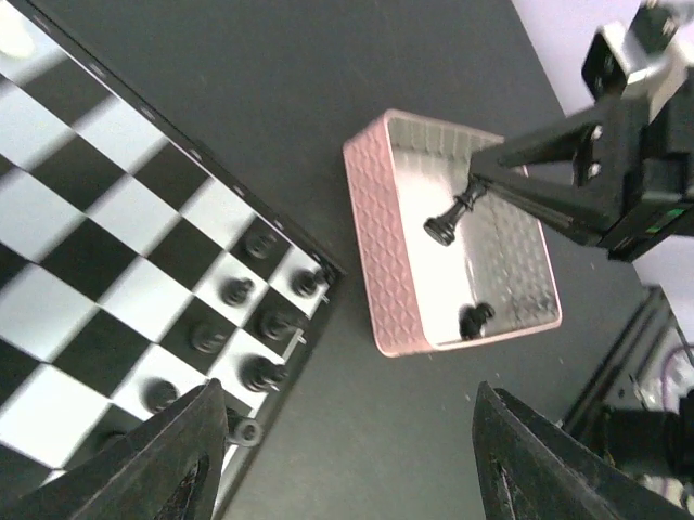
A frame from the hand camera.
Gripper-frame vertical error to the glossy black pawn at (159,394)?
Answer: Down 7 cm
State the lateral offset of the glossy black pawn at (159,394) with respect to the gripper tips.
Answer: Left 9 cm
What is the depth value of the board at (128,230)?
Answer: 21 cm
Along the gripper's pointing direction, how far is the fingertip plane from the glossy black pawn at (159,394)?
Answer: 8 cm
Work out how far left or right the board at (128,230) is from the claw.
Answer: Left 11 cm
